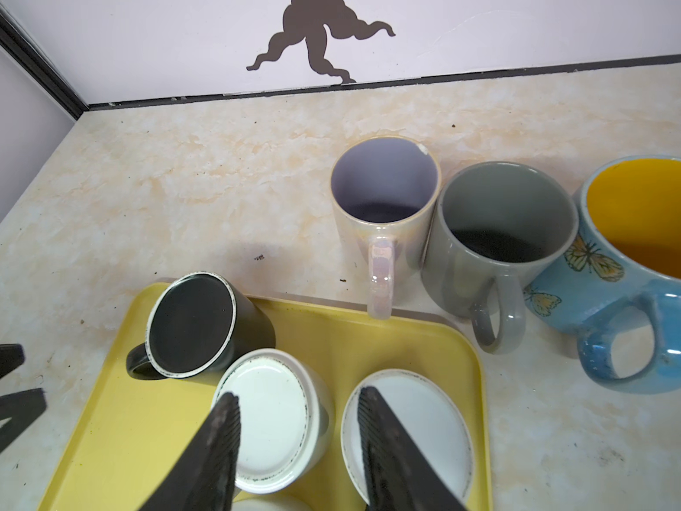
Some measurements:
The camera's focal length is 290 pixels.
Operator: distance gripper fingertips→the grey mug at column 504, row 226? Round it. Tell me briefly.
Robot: 25 cm in a straight line.
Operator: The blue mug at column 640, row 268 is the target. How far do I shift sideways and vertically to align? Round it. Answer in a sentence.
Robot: The offset is 19 cm to the right and 0 cm up.
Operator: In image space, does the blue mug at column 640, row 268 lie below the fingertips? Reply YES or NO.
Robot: NO.
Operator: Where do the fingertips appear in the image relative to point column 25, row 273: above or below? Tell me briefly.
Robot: The fingertips appear below point column 25, row 273 in the image.
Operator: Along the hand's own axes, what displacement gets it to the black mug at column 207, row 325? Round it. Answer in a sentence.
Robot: Using the gripper's own axes, the move from the fingertips to the black mug at column 207, row 325 is 7 cm to the left, 7 cm down and 11 cm forward.
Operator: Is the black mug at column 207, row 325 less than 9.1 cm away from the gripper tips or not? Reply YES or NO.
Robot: NO
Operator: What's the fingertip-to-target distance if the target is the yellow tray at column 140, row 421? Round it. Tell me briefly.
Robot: 29 cm, roughly.
